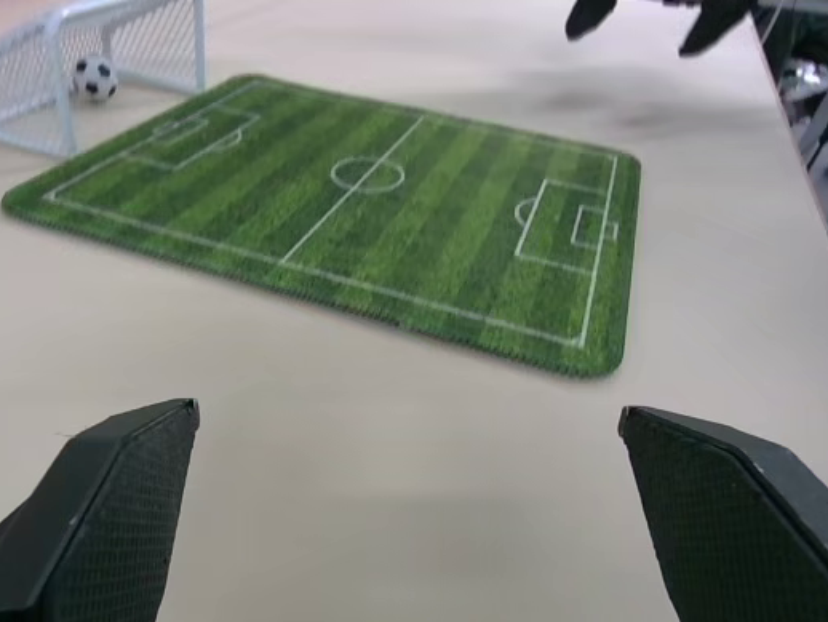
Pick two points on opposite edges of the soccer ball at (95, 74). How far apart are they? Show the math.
Actual span ≈ 2.1 cm
Edge pixels: (95, 56), (95, 101)
Apparent span = 101 - 56 = 45 px
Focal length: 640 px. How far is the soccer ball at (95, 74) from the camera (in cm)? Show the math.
Distance = focal length * actual span / apparent span = 640 * 2.1 / 45 = 29.9 cm
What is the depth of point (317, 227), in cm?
24.0
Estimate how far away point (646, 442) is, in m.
0.096
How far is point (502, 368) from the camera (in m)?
0.188
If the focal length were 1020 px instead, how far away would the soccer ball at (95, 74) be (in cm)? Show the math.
Distance = focal length * actual span / apparent span = 1020 * 2.1 / 45 = 47.6 cm
